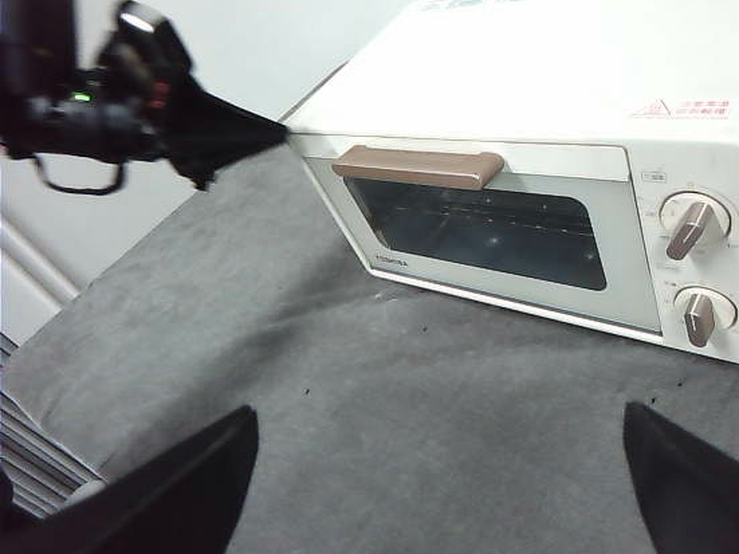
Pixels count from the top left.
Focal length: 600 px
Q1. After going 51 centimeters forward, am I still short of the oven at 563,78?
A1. No

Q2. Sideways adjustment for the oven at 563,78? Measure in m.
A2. To line the gripper up with the oven at 563,78, it needs to move 0.078 meters right.

